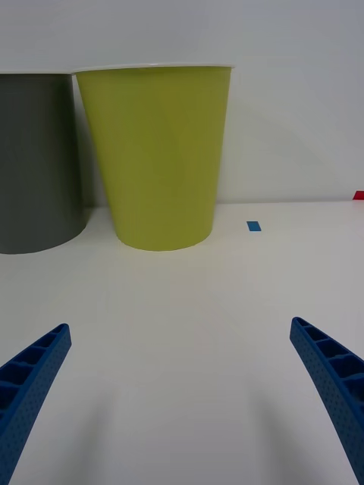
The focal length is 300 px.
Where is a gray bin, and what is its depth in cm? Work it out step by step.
Position in the image: (36, 163)
Edges: (47, 74), (47, 248)
Span in pixels = 248 - 74 = 174 px
True span: about 23.0 cm
Distance = focal length * true span / span in pixels = 300 * 23.0 / 174 = 39.7 cm
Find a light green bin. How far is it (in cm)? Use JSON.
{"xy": [158, 156], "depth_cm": 35.4}
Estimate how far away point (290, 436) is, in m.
0.201
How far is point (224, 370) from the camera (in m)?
0.249
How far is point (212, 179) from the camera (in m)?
0.415
